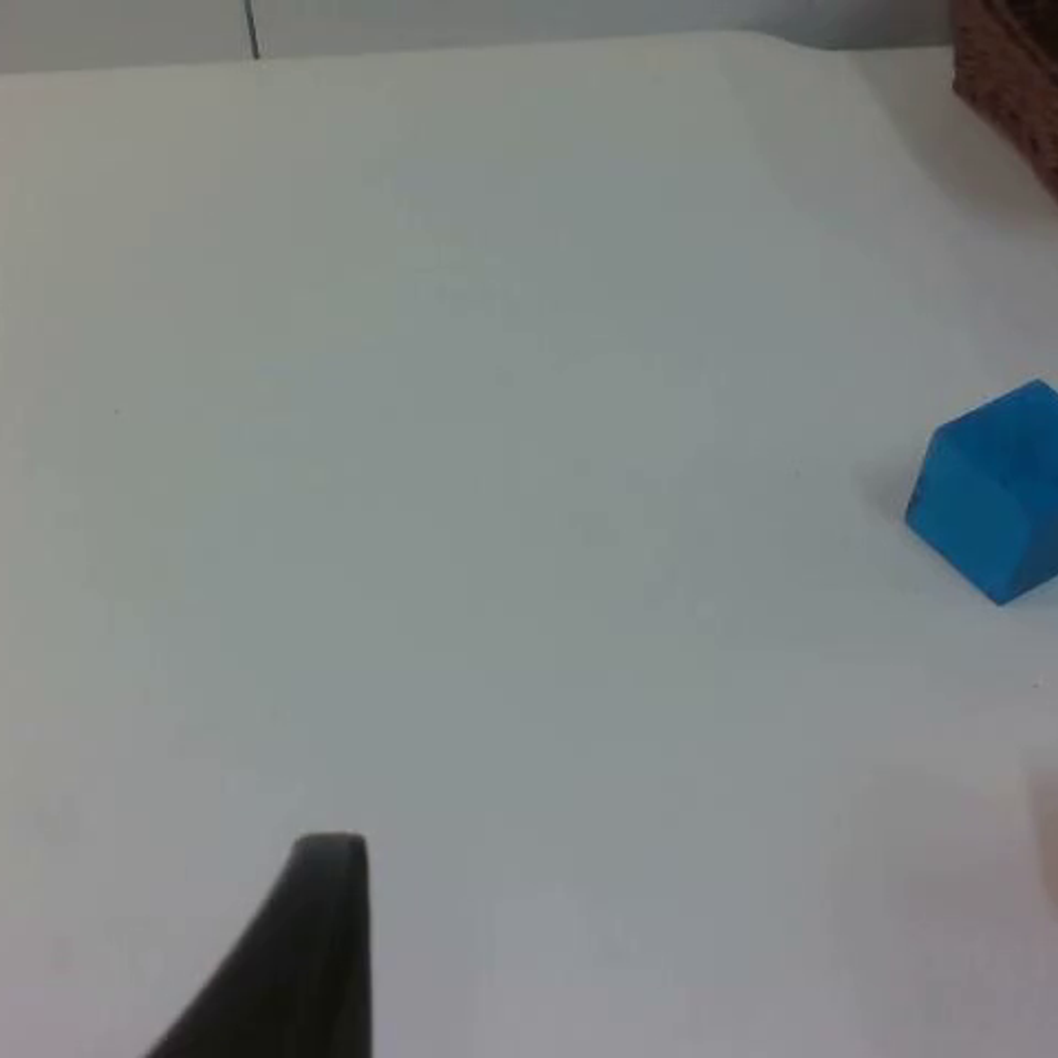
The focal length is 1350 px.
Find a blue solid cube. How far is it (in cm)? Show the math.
Position in the image: (1006, 501)
Edges: (971, 413), (1057, 572)
Size in the image = sqrt((1057 - 971)^2 + (572 - 413)^2) = 181 px
True size ≈ 6.5 cm
Distance = focal length * true size / size in the image = 1350 * 6.5 / 181 = 48.5 cm
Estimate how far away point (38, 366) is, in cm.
60.5
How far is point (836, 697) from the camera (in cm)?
46.9
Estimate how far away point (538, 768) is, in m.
0.458
